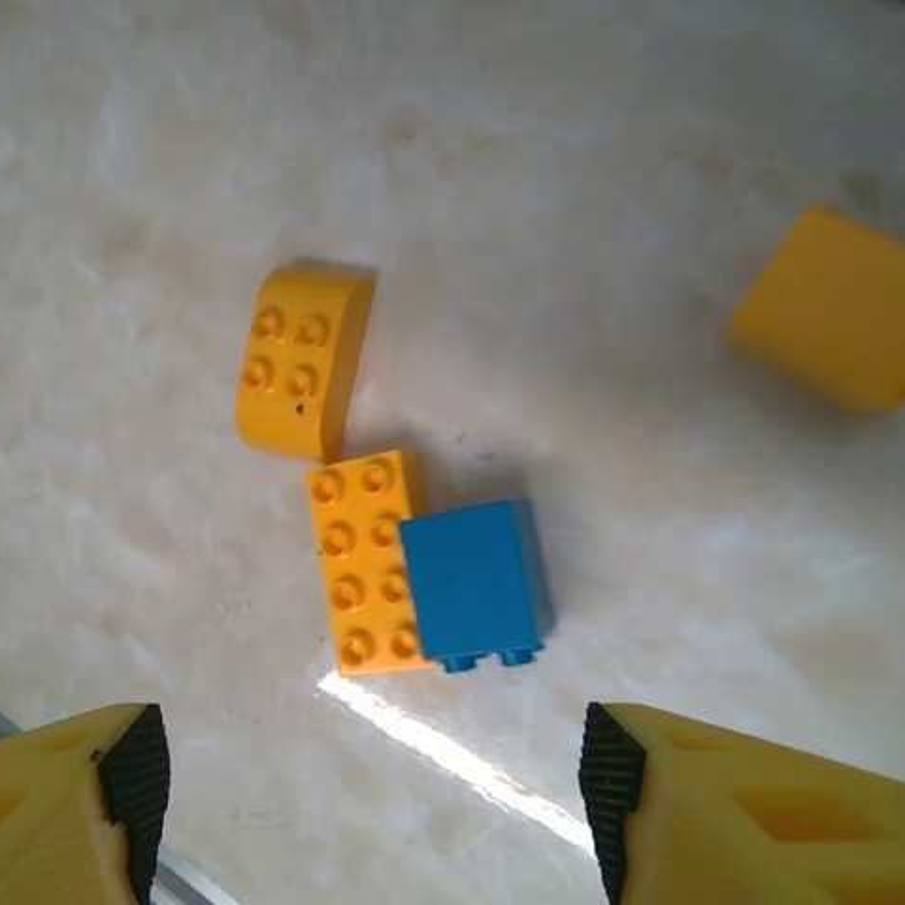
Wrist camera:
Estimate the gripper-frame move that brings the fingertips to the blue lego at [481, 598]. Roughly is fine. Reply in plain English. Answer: Measured from the fingertips in the gripper's own frame, the blue lego at [481, 598] lies 3 centimetres right, 4 centimetres down and 9 centimetres forward.
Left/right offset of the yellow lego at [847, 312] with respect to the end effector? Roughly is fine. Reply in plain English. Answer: The lateral shift required before the jaws line up with the yellow lego at [847, 312] is 11 centimetres right.
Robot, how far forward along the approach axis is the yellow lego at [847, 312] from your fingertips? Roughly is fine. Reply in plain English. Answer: Ignoring sideways offset, the yellow lego at [847, 312] is ahead of the fingertips along the tool axis by 9 centimetres.
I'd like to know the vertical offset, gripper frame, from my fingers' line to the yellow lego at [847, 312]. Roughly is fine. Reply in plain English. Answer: In the eye-in-hand camera, the up/down gap between the gripper's aim and the yellow lego at [847, 312] is 3 centimetres up.
